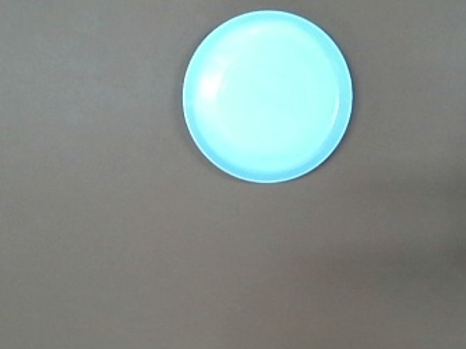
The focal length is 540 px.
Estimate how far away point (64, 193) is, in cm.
63.3
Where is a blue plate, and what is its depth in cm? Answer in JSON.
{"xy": [268, 94], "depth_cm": 60.1}
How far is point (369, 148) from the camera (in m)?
0.612
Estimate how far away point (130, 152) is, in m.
0.623
